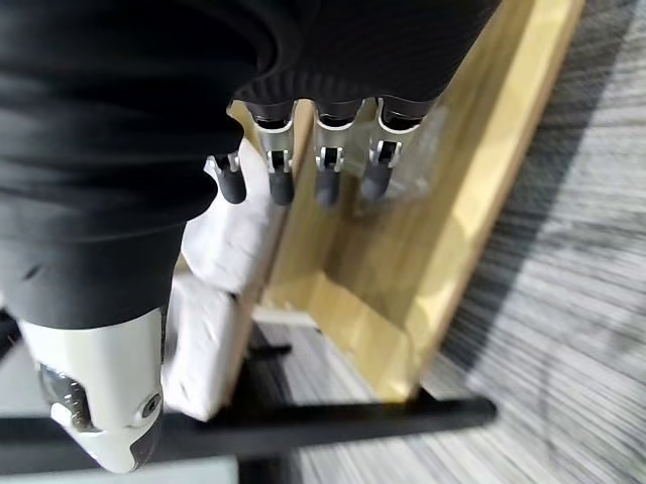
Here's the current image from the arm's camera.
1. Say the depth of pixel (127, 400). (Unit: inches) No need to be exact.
3
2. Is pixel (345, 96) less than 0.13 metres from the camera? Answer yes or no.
Yes
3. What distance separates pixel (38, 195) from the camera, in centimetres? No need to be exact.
5
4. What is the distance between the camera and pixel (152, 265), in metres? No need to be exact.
0.06
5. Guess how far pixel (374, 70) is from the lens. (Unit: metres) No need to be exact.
0.07
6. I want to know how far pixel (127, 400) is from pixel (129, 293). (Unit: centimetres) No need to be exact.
3
